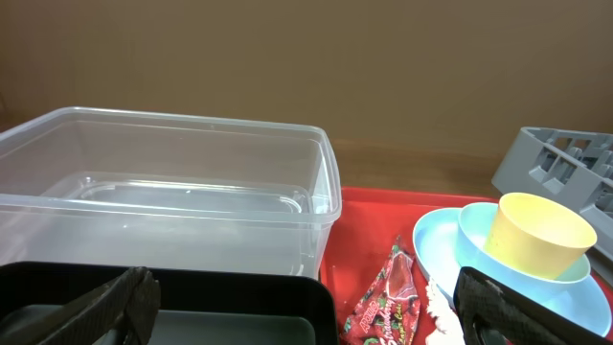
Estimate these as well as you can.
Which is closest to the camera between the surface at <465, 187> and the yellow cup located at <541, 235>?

the yellow cup located at <541, 235>

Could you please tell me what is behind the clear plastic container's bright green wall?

The container's walls are colourless and see-through rather than bright green, and a brown surface is behind it.

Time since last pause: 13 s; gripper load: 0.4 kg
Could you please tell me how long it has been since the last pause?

13 s

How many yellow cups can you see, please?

There is one yellow cup.

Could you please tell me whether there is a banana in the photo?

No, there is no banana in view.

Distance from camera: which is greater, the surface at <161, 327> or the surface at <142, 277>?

the surface at <161, 327>

